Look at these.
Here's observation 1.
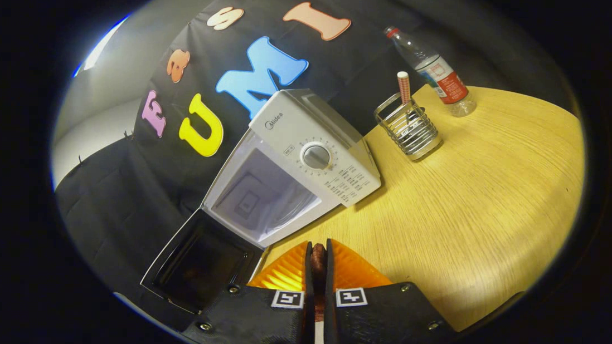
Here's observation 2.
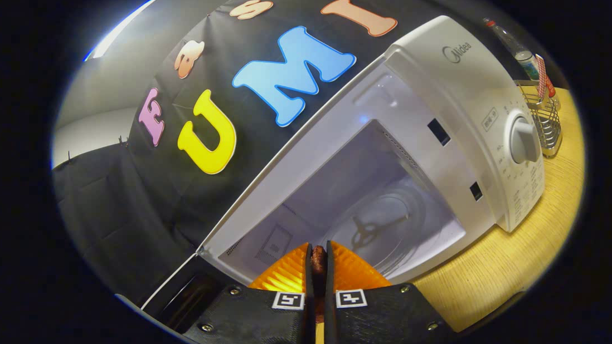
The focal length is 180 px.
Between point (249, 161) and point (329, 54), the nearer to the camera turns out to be point (329, 54).
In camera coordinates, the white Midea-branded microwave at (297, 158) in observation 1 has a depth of 27.3 cm.
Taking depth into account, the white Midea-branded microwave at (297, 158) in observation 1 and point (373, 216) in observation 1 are 15.2 cm apart.
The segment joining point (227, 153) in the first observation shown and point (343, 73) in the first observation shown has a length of 65.6 cm.
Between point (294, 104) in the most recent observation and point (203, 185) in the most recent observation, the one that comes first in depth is point (294, 104) in the most recent observation.
